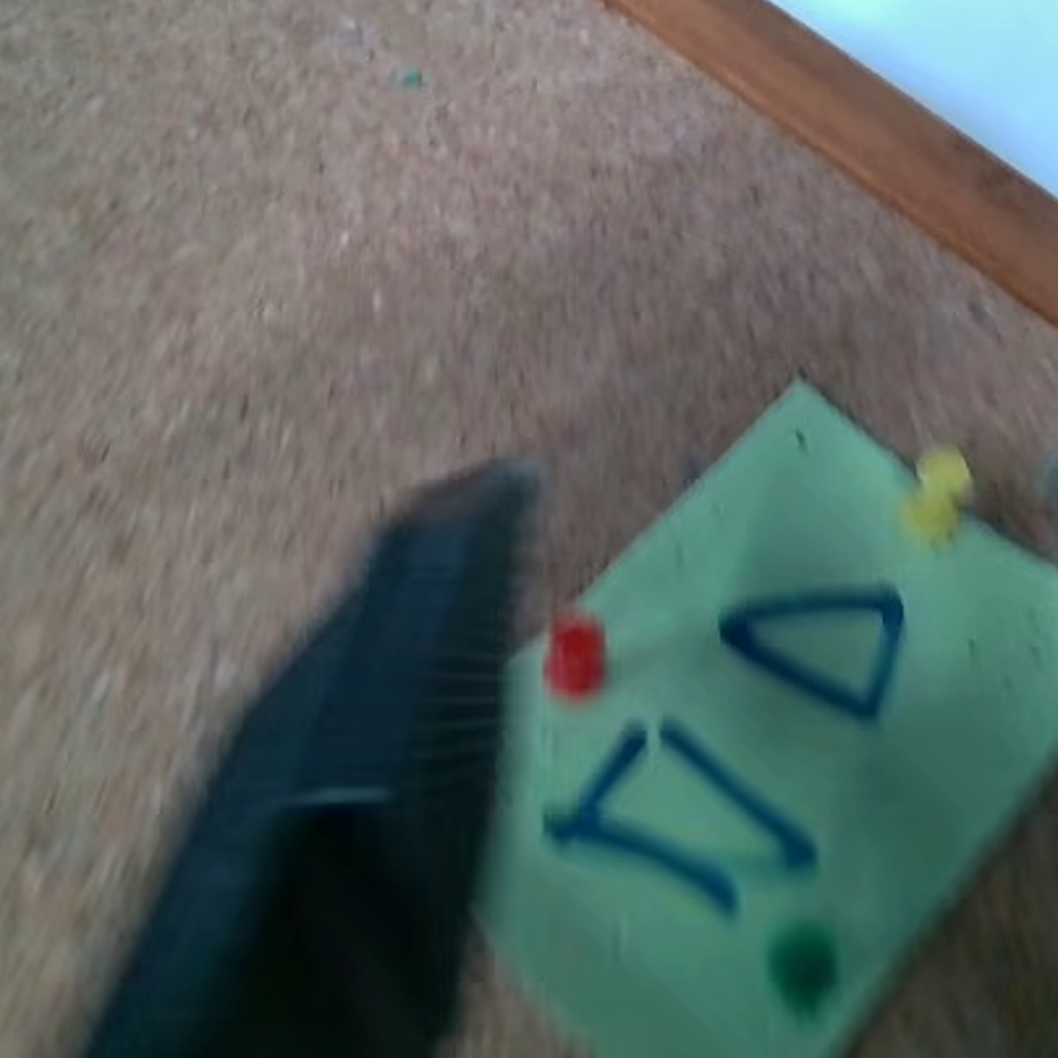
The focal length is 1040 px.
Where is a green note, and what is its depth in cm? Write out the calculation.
Position in the image: (834, 705)
Opposite edges: (559, 1017), (912, 543)
Span in the image = sqrt((912 - 559)^2 + (1017 - 543)^2) = 591 px
Real span ≈ 6.8 cm
Distance from the camera = focal length * real span / span in the image = 1040 * 6.8 / 591 = 12.0 cm
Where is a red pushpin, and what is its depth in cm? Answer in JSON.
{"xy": [577, 635], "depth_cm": 12.2}
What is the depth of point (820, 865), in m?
0.11
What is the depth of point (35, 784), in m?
0.11
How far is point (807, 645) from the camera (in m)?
0.12
